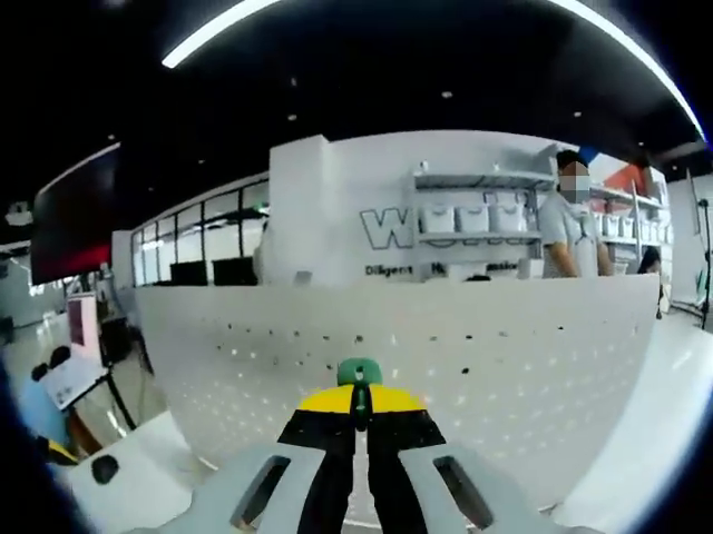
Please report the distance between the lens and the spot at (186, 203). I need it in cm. 376.4
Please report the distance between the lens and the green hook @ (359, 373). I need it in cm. 12.3
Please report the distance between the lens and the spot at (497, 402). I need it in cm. 14.5
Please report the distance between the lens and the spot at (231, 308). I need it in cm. 19.4
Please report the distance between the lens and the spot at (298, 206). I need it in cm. 259.4
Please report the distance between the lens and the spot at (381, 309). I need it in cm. 15.9
